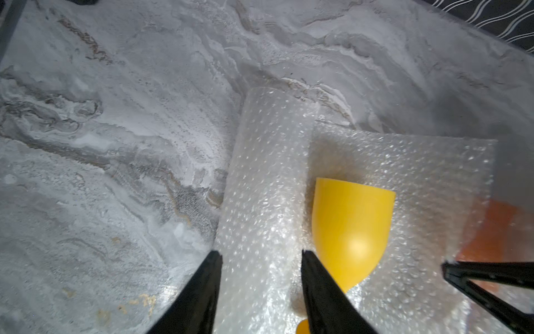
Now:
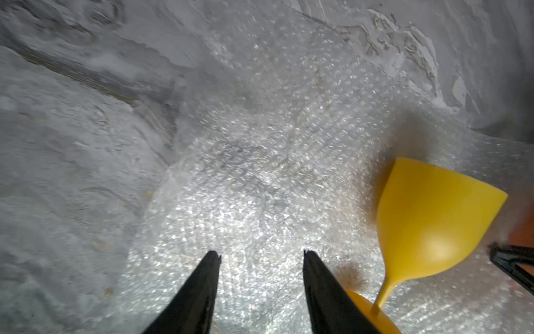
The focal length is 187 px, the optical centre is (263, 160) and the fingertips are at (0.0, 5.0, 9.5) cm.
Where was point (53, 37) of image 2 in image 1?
[50, 129]
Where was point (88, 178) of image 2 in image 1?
[64, 231]
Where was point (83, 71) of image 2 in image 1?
[69, 148]
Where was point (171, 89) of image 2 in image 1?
[135, 153]
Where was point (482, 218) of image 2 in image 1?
[380, 218]
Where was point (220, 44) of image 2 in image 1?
[171, 116]
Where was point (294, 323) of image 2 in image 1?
out of view
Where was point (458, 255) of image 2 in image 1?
[374, 254]
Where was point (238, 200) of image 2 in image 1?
[193, 236]
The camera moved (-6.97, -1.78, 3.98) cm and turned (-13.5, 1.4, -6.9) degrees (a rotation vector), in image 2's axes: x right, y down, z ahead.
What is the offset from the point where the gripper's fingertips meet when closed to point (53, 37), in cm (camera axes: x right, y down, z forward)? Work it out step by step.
In image 1: (50, 129)
Lens distortion: small
With the camera's turn undone = (50, 129) rotated by (13.5, -1.4, 6.9) degrees = (28, 49)
Parallax in x = 28 - 53 = -25 px
Pixels from centre = 28 - 263 = -235 px
Depth = (focal length * move right - pixels from centre * move ahead) / parallax = (187 * (-6.97) - (-235) * 3.98) / (-25) = (-1303.39 - (-935.3)) / (-25) = -368.09 / (-25) = 14.7 cm
Right of the camera: about -16.6 cm
Down from the camera: about -9.1 cm
Offset = (right, down, depth) - fingertips = (-16.6, -9.1, 14.7) - (0.0, 5.0, 9.5) = (-16.6, -14.1, 5.2) cm
Between the fingers? no
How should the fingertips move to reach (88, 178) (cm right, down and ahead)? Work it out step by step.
In image 1: (64, 231)
Lens distortion: small
With the camera's turn undone = (64, 231) rotated by (13.5, -1.4, 6.9) degrees = (59, 162)
Parallax in x = 59 - 88 = -29 px
Pixels from centre = 59 - 263 = -204 px
Depth = (focal length * move right - pixels from centre * move ahead) / parallax = (187 * (-6.97) - (-204) * 3.98) / (-29) = (-1303.39 - (-811.92)) / (-29) = -491.47 / (-29) = 16.9 cm
Right of the camera = (x - centre x) * depth / focal length = (88 - 263) * 16.9 / 187 = -15.8 cm
Down from the camera = (y - centre y) * depth / focal length = (178 - 160) * 16.9 / 187 = 1.6 cm
Offset = (right, down, depth) - fingertips = (-15.8, 1.6, 16.9) - (0.0, 5.0, 9.5) = (-15.8, -3.4, 7.4) cm
Between the fingers? no
